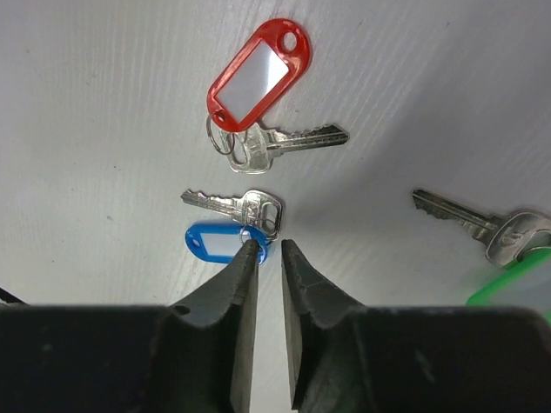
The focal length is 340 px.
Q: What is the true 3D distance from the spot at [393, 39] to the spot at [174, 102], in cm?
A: 9.0
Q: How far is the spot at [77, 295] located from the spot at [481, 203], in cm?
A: 27.1
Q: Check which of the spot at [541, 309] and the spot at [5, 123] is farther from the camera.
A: spot at [5, 123]
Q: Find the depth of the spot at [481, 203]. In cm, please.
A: 12.3
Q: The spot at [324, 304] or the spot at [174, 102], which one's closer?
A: spot at [324, 304]
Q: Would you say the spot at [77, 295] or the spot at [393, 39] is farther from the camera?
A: spot at [77, 295]
